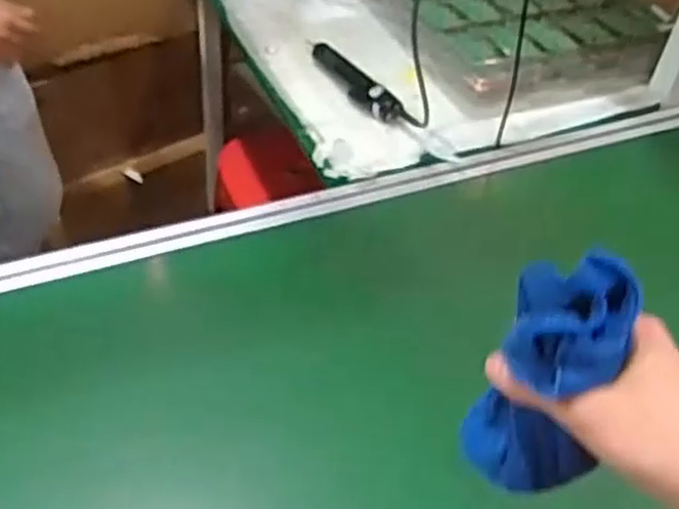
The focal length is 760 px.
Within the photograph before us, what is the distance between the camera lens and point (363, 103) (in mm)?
1105

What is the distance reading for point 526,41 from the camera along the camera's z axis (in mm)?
1164

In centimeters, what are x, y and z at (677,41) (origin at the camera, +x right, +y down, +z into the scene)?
(50.1, -31.7, 115.2)

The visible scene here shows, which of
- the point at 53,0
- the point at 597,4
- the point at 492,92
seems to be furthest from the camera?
the point at 53,0

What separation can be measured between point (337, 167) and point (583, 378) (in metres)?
0.691

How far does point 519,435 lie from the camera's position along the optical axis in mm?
406

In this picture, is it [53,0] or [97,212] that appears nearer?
[53,0]

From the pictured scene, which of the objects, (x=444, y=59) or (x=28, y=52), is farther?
(x=28, y=52)

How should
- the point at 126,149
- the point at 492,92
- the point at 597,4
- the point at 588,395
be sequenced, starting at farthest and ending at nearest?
the point at 126,149 → the point at 597,4 → the point at 492,92 → the point at 588,395

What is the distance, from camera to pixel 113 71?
1598 millimetres

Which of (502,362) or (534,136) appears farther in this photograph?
(534,136)

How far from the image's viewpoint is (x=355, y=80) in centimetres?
113.0

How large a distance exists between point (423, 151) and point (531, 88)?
216 millimetres

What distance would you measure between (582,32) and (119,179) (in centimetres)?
107.4

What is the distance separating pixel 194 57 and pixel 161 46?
8.3 cm

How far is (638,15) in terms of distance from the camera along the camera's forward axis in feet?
4.419

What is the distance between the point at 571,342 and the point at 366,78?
82.4 centimetres

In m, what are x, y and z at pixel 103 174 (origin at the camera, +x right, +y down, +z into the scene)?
(-0.550, -0.187, 1.742)

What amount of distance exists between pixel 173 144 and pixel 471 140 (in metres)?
0.942

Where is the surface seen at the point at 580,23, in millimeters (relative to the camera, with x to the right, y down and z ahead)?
(383, -370, 1230)

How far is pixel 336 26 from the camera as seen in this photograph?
4.105 ft

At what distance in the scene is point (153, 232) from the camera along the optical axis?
100.6 centimetres

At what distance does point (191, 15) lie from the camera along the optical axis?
5.224 ft
